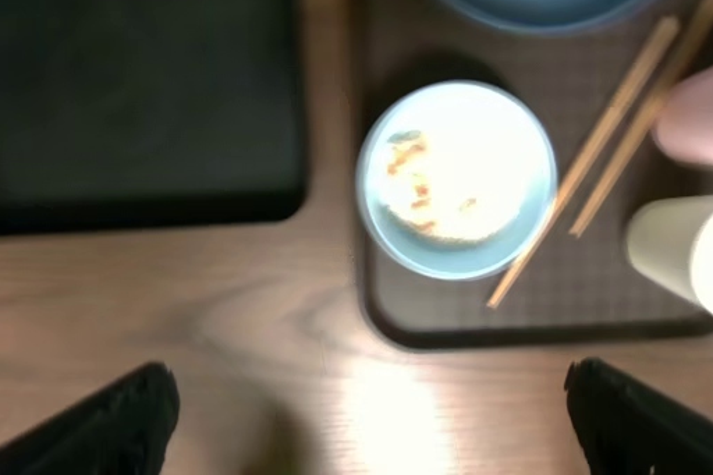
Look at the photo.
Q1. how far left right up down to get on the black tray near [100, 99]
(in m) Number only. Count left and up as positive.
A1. [0.182, 0.015]

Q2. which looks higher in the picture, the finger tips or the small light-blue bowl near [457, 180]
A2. the small light-blue bowl near [457, 180]

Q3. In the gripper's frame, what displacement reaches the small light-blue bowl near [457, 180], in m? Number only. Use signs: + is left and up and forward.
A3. [-0.061, -0.036, 0.221]

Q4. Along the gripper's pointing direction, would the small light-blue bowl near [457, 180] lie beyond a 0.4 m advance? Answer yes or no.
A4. no

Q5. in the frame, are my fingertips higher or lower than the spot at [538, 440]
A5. higher

